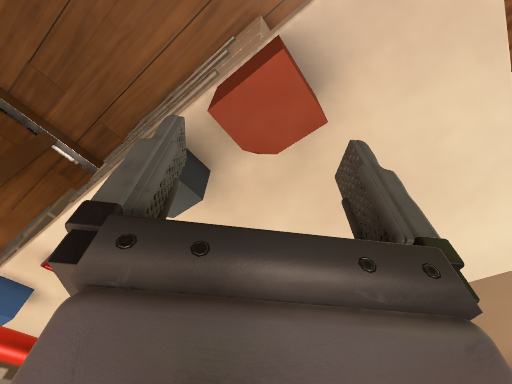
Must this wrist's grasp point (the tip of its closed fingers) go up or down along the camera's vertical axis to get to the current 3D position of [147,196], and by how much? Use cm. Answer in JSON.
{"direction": "down", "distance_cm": 2.8}

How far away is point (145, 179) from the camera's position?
9.4 cm

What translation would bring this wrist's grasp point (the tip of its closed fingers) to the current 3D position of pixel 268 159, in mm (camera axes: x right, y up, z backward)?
(7, 6, -96)

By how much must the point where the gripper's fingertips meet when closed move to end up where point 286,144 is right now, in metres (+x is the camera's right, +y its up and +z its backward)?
(0.016, 0.008, -0.029)

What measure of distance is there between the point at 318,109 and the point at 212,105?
2.74 inches

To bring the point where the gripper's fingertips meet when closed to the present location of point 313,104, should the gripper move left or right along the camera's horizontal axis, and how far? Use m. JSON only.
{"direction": "right", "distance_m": 0.031}

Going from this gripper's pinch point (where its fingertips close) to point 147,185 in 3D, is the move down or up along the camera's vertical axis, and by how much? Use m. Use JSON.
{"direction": "down", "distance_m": 0.024}

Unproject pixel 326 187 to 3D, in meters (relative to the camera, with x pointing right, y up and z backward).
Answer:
(0.076, 0.005, -0.269)

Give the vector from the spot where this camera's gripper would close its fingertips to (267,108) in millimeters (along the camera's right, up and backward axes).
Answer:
(2, 28, -12)

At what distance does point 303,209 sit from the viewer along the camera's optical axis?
0.290 meters

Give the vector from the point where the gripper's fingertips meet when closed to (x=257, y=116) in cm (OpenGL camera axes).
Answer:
(-0.5, 2.4, -1.5)

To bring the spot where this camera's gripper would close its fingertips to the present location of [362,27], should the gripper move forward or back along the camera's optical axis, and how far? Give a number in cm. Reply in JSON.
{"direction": "forward", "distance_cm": 2.4}

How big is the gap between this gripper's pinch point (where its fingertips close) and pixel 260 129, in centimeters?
2.8

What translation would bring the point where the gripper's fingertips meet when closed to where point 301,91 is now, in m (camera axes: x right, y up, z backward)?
(0.023, 0.037, -0.005)

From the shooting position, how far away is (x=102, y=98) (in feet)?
3.344

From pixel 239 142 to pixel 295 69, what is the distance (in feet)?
0.197

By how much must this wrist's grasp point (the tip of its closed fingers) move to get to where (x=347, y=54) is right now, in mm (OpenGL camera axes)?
(63, 77, -35)

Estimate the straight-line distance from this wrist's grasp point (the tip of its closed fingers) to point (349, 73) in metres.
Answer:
0.104

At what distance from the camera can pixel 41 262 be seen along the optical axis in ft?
1.210

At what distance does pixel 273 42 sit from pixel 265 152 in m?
0.075
